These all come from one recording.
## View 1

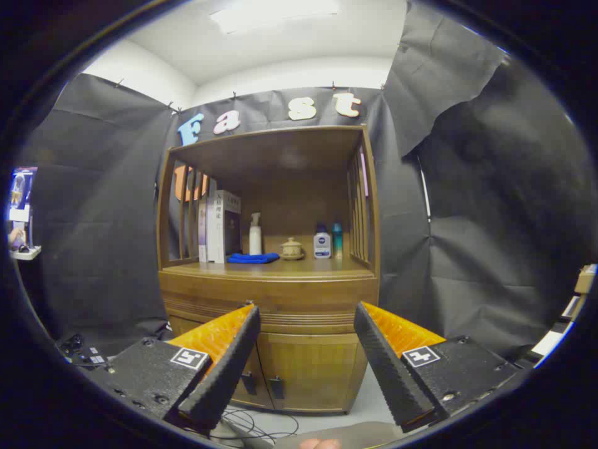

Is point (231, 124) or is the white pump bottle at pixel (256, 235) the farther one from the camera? point (231, 124)
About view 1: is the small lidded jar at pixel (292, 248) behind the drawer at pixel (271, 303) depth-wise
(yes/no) Yes.
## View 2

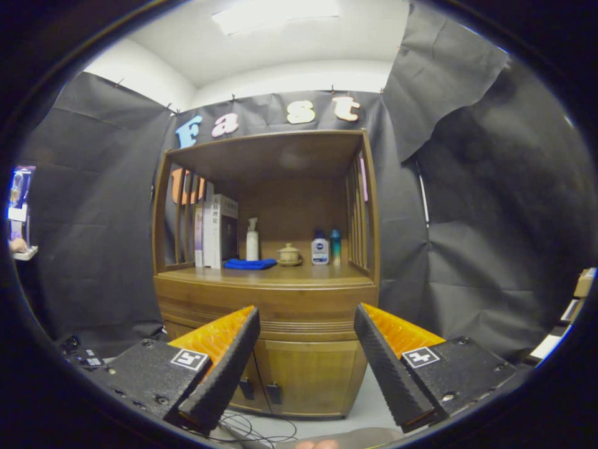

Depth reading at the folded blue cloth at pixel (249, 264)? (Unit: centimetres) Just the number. 60.9
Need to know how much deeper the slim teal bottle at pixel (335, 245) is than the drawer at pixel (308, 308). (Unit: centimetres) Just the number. 34.5
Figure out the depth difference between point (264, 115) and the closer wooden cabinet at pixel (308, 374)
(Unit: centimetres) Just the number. 85.3
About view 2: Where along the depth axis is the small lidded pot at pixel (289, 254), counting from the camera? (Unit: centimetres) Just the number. 66.9
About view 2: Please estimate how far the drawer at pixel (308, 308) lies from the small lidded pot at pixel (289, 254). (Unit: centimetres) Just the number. 31.1
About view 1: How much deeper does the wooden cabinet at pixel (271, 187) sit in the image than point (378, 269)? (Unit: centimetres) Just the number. 41.2
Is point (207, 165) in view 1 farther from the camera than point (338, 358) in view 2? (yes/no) Yes.
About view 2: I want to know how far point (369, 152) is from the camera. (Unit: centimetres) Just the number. 39.9
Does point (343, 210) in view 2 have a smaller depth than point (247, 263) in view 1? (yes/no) No.
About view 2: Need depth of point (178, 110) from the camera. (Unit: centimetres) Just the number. 131.3
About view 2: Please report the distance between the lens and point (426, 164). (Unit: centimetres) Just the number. 86.5
